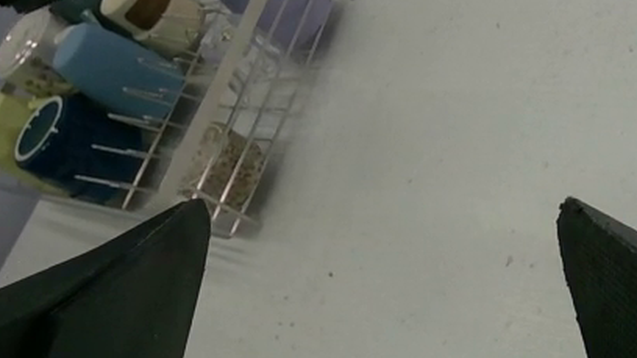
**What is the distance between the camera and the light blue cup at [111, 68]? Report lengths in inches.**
22.8 inches, roughly.

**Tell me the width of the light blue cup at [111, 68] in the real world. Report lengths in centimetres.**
Looks like 6.6 centimetres.

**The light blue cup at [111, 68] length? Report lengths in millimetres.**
Somewhere around 123 millimetres.

